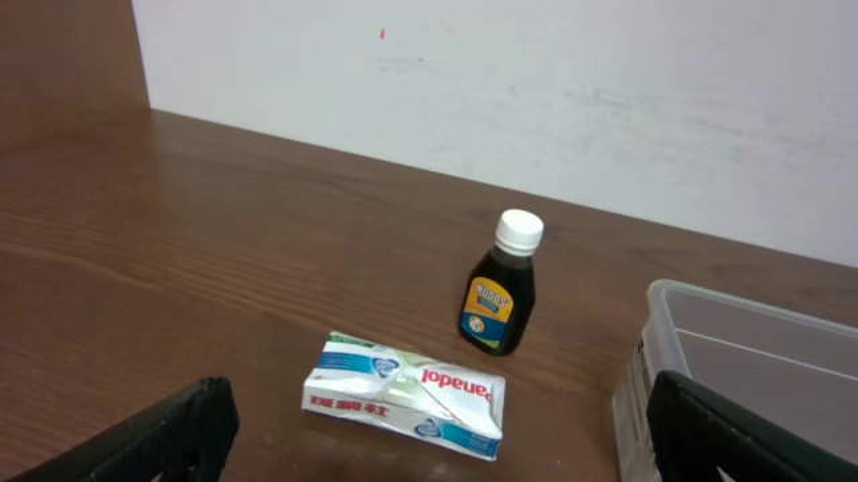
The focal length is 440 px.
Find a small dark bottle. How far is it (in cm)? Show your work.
Position in the image: (499, 301)
Edge pixels: (471, 273), (533, 289)
Apparent size = sqrt((533 - 471)**2 + (289 - 273)**2) = 64 px
True size ~ 4.6 cm
Depth = focal length * true size / apparent size = 440 * 4.6 / 64 = 31.6 cm
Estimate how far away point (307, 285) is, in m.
0.377
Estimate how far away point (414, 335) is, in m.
0.347
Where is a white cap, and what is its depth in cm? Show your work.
Position in the image: (516, 234)
Edge pixels: (497, 225), (539, 239)
Apparent size = sqrt((539 - 497)**2 + (239 - 225)**2) = 44 px
True size ~ 2.9 cm
Depth = focal length * true size / apparent size = 440 * 2.9 / 44 = 29.0 cm
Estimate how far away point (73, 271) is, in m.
0.349
